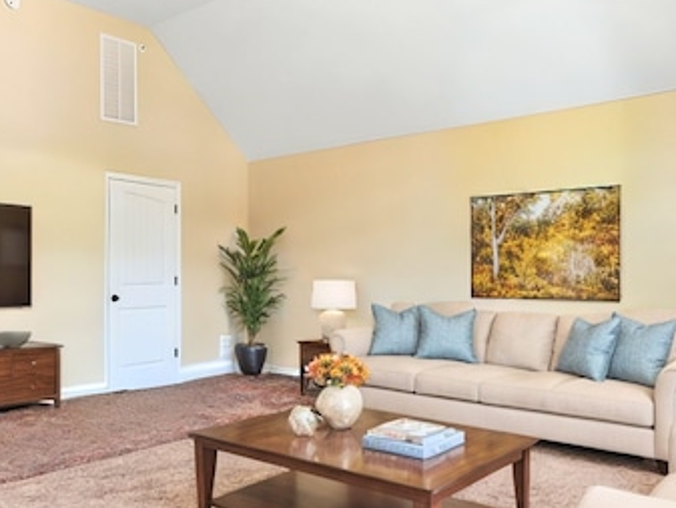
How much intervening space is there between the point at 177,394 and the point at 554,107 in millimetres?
4163

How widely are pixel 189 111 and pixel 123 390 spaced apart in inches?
123

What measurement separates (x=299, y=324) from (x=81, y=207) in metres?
2.70

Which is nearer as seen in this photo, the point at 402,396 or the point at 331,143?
the point at 402,396

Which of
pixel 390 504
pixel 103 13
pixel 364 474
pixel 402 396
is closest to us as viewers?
pixel 364 474

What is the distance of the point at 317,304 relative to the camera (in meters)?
6.20

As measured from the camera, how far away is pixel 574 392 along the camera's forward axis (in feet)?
13.5

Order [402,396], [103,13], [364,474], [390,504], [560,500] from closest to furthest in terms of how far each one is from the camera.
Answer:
[364,474], [390,504], [560,500], [402,396], [103,13]

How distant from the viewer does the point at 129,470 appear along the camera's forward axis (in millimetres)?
3498

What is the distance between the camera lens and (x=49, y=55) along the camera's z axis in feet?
18.5

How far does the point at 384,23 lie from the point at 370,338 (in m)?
2.64

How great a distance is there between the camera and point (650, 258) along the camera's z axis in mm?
4965

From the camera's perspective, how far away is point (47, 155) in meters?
5.60

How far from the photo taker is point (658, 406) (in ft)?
12.6

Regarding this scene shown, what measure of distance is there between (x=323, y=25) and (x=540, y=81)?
1861mm

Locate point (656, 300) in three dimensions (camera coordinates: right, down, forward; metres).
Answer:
(2.32, 0.36, 4.93)

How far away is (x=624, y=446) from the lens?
393 cm

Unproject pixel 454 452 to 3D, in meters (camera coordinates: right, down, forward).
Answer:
(0.47, 0.82, 2.59)

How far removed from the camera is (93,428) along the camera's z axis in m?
4.44

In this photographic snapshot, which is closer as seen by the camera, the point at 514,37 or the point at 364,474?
the point at 364,474

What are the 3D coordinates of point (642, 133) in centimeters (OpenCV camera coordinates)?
(222, -87, 504)

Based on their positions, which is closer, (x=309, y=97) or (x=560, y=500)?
(x=560, y=500)

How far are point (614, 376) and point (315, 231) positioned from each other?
351cm
